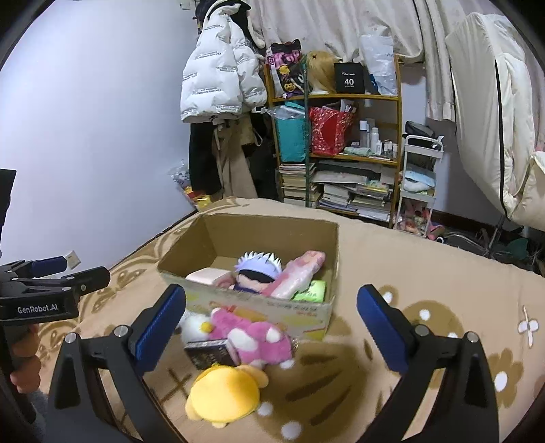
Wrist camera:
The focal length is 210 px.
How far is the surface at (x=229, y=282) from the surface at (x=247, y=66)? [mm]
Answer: Approx. 1019 millimeters.
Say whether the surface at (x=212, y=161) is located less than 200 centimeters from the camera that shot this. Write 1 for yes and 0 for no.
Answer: 1
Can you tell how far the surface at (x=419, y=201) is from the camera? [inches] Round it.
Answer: Approx. 40 inches.
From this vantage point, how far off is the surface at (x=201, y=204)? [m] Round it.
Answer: Approx. 1.30 meters.
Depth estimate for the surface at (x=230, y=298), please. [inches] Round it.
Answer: Approx. 10 inches.
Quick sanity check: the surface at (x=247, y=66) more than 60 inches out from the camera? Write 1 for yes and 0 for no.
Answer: 0
